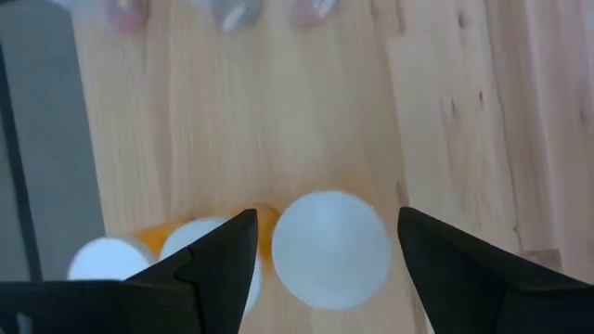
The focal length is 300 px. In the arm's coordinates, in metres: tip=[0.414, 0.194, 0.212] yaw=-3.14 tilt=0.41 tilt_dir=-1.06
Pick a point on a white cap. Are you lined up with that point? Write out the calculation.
White cap: pixel (330, 241)
Spot straight below the gripper: (328, 222)
Gap right in the picture ≈ 0.001 m
Gap up in the picture ≈ -0.007 m
Picture right, in the arm's axes = (cos(yaw), sin(yaw)) = (cos(-3.14), sin(-3.14)) = (-1.000, -0.002)
Picture up, in the arm's axes = (-sin(yaw), cos(yaw)) = (0.002, -1.000)
Move = gap right * picture right + gap up * picture up = 0.001 * (-1.000, -0.002) + (-0.007) * (0.002, -1.000) = (-0.001, 0.007) m
New position = tip + move = (0.414, 0.194) + (-0.001, 0.007) = (0.413, 0.201) m
Distance to move = sqrt((-0.001)^2 + 0.007^2) = 0.007 m
Lined up (within 0.02 m)? 0.007 < 0.02, so yes
